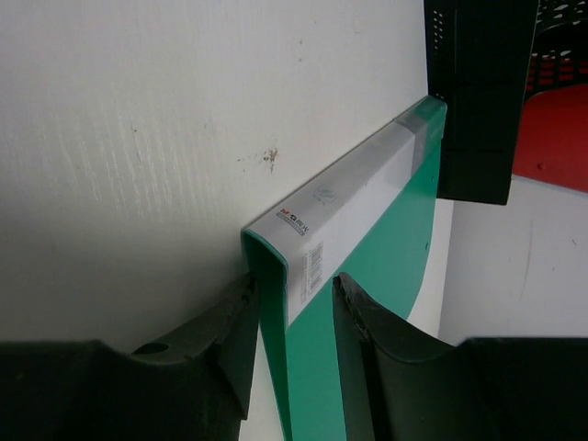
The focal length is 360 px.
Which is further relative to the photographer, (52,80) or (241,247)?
(241,247)

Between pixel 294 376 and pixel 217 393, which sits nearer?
pixel 217 393

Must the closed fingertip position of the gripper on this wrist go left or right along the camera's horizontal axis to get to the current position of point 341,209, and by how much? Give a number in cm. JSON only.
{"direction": "right", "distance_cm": 2.3}

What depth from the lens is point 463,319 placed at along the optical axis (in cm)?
81.8

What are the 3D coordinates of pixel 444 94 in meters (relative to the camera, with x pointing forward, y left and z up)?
(0.371, -0.151, 0.133)

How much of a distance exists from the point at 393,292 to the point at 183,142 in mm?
285

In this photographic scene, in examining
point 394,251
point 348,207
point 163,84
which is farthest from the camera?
point 394,251

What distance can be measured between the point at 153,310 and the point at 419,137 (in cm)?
24.8

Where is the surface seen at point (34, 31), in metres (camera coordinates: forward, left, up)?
(0.073, 0.054, 0.039)

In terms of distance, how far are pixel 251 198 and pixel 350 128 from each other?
10.2cm

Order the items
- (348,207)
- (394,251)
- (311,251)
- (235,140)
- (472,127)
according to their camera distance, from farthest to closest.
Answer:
(472,127)
(394,251)
(348,207)
(311,251)
(235,140)

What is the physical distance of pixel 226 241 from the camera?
133 millimetres

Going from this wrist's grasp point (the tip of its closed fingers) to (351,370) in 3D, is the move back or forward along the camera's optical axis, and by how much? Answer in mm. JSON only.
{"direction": "back", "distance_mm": 49}

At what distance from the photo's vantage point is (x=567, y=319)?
2.352 feet

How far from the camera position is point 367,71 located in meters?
0.23

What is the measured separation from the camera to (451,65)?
0.35m

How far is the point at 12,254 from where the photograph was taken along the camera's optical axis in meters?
0.07

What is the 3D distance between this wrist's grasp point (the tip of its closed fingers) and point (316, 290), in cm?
3.0

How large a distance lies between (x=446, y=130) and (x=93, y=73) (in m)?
0.39

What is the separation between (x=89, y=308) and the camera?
3.58 inches

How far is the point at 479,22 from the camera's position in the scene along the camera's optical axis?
31.0 cm

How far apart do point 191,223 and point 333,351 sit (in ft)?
0.46

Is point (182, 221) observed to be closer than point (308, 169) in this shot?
Yes

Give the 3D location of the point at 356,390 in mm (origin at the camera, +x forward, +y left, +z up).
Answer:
(91, -15, -42)

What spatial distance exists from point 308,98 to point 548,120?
0.40 m

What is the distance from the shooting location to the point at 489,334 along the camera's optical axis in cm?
80.3

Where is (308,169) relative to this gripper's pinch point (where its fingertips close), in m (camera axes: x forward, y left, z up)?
(0.028, -0.007, 0.049)
